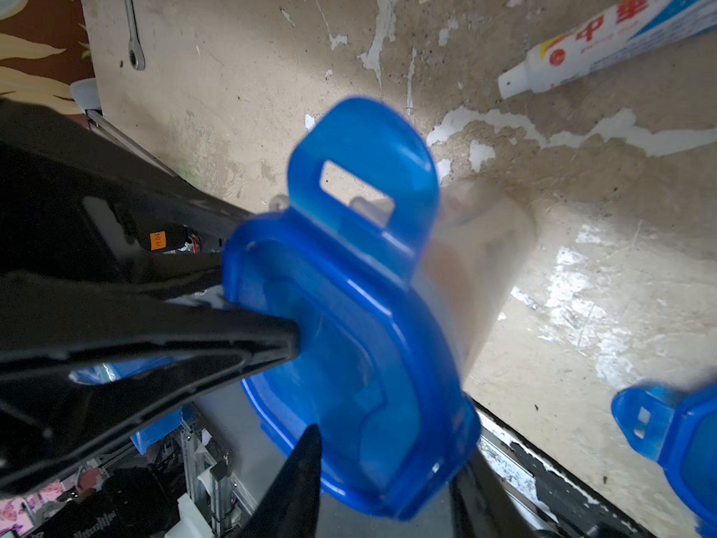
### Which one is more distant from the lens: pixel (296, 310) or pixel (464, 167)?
Pixel (464, 167).

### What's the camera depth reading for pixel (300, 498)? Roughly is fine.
7 centimetres.

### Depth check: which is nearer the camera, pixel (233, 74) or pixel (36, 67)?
Pixel (233, 74).

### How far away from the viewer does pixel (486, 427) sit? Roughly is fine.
23 centimetres.

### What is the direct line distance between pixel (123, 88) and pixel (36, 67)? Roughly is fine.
16 centimetres.

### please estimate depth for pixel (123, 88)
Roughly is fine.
44 centimetres.

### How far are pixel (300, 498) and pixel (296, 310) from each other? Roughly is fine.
4 centimetres.

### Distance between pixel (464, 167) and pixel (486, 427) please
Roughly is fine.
18 centimetres.

